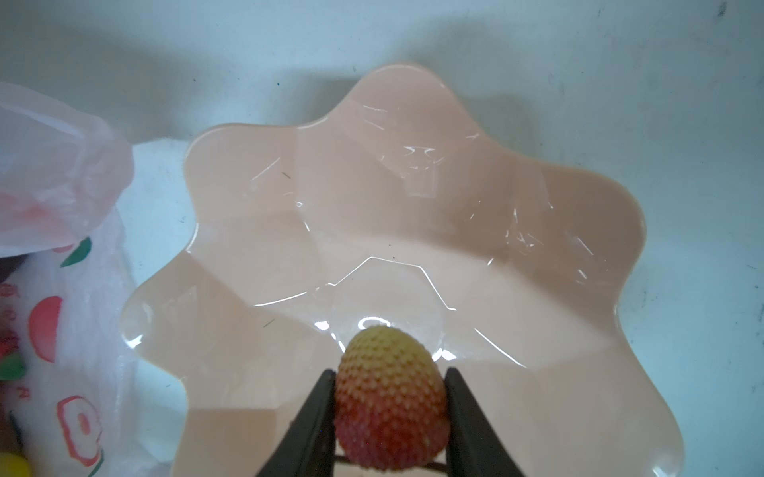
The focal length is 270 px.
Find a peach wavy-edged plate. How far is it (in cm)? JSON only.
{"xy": [510, 234], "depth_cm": 14.0}
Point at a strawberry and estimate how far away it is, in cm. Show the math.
Position in the image: (391, 410)
Edges: (335, 398), (446, 398)
Size in the image = 446 − 335 = 111 px
Real size ≈ 3.4 cm
Distance = focal length × real size ÷ size in the image = 270 × 3.4 ÷ 111 = 8.3 cm
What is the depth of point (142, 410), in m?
0.219
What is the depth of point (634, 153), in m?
0.159
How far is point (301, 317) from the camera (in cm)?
18.5
